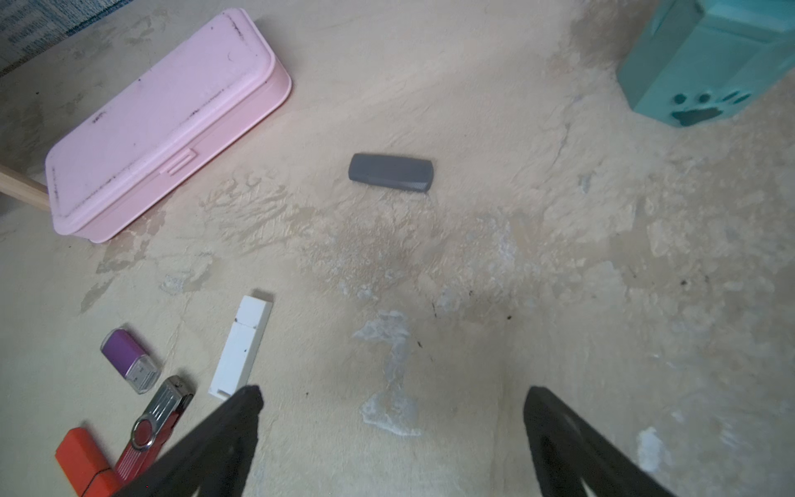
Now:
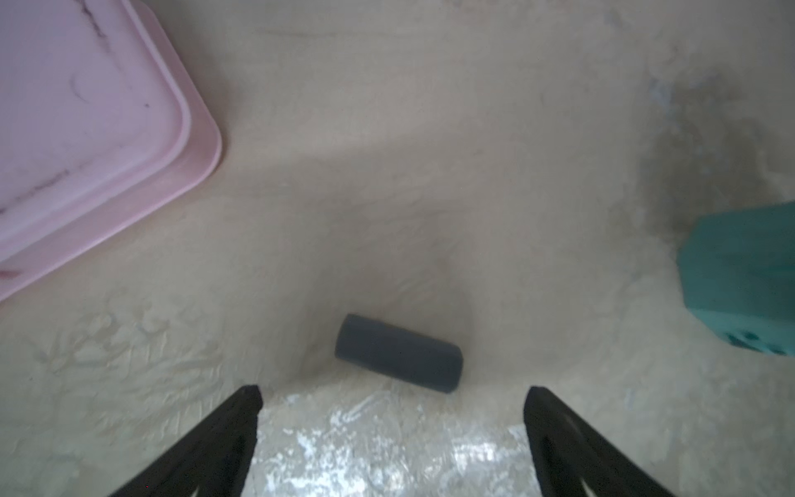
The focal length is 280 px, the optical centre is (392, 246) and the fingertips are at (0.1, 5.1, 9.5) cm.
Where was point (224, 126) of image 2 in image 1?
[293, 78]
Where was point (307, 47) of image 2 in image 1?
[337, 30]
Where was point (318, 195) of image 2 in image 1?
[342, 99]
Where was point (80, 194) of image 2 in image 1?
[227, 99]
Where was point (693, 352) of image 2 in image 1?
[647, 141]
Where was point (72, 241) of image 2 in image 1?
[221, 135]
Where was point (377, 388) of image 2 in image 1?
[377, 199]
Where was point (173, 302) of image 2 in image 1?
[263, 168]
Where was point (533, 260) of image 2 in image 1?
[487, 104]
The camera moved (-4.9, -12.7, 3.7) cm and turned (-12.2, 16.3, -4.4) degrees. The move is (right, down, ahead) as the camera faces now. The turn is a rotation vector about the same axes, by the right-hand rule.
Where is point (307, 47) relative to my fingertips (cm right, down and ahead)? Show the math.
Match in image 1: (337, 30)
Lens distortion: small, but non-square pixels can throw off triangulation
Estimated depth ≈ 13.5 cm
Right of the camera ≈ -4.2 cm
Down from the camera ≈ -9.0 cm
Offset = (right, down, depth) - fingertips = (-4.2, -9.0, 13.5) - (0.1, 5.1, 9.5) = (-4.3, -14.1, 4.0) cm
Between the fingers? no
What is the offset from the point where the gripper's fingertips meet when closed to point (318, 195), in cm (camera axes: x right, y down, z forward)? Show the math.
Match in image 1: (342, 99)
Lens distortion: small
With the camera's turn undone = (342, 99) rotated by (12.2, -16.3, 4.4) degrees = (254, -18)
Disparity in y = -18 - 195 = -213 px
Pixels from centre = -18 - 246 = -264 px
Depth = (focal length × move down - pixels from centre × move ahead) / disparity = (280 × (-12.7) - (-264) × 3.7) / (-213) = (-3556 - (-976.8)) / (-213) = -2579.2 / (-213) = 12.1 cm
Right of the camera ≈ -3.2 cm
Down from the camera ≈ -2.0 cm
Offset = (right, down, depth) - fingertips = (-3.2, -2.0, 12.1) - (0.1, 5.1, 9.5) = (-3.3, -7.1, 2.6) cm
Between the fingers? no
